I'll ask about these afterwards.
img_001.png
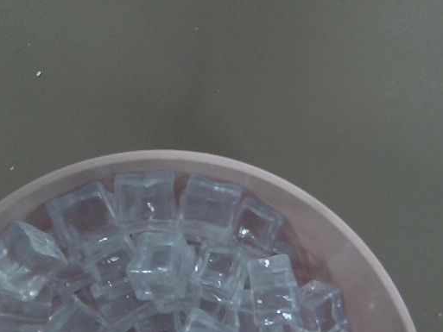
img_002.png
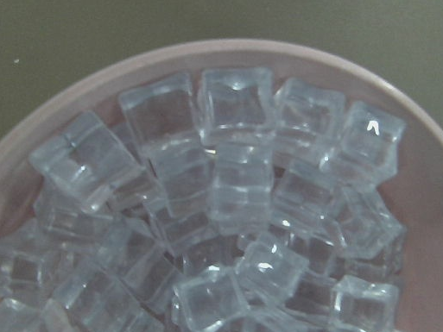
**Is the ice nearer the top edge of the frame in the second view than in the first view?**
yes

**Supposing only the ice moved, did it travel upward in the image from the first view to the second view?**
yes

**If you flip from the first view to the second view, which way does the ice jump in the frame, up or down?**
up

